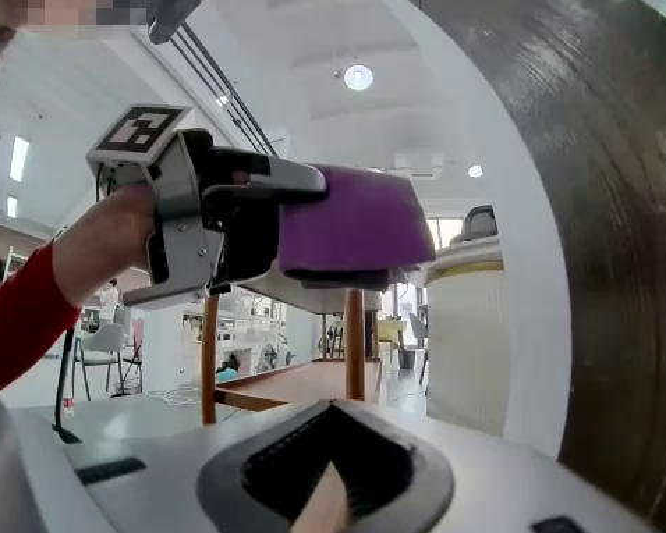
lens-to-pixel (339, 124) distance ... 4.87 metres
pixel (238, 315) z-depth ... 2.26 metres
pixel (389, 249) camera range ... 0.18 metres
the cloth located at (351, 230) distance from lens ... 0.18 metres
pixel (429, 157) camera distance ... 5.08 metres
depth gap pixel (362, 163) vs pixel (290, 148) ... 1.35 metres
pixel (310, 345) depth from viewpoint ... 5.21 metres
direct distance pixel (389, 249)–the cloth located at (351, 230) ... 0.04 metres
